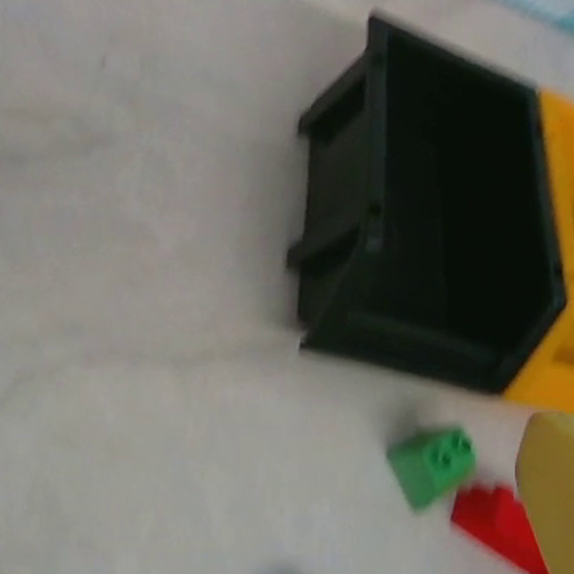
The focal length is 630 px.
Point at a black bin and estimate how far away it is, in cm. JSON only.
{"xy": [426, 263], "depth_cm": 38.9}
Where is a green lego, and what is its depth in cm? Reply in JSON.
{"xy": [434, 459], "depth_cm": 30.2}
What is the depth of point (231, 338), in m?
0.32
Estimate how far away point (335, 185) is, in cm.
33.3
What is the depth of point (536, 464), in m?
0.09
